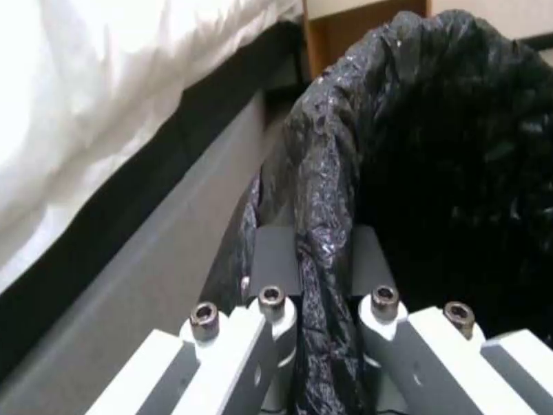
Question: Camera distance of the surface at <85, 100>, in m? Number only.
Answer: 0.365

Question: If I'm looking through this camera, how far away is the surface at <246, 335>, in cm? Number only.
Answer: 8.1

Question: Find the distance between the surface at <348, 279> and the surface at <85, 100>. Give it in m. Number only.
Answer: 0.363

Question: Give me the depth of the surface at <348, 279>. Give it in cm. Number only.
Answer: 10.1

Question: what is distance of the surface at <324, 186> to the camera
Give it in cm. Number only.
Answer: 11.0

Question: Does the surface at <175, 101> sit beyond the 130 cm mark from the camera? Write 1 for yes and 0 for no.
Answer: 0

